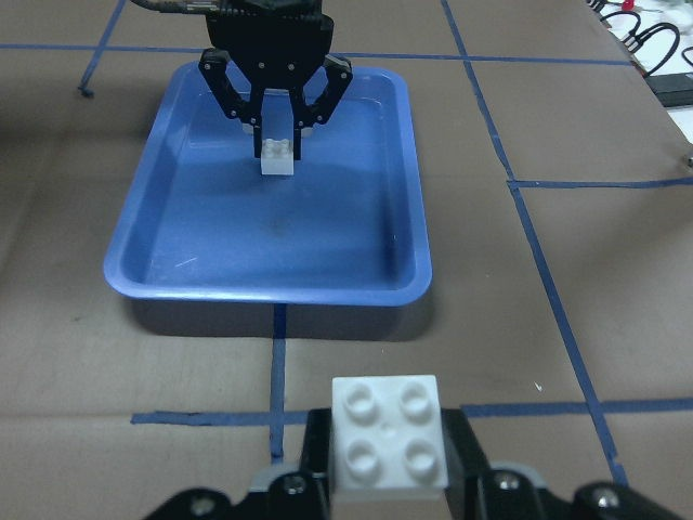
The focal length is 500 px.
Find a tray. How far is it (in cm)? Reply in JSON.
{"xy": [210, 230], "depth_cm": 46.9}
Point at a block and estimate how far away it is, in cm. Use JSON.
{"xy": [388, 450], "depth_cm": 13.9}
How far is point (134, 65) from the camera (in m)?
0.636
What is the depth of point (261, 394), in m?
0.371
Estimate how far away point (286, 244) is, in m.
0.463
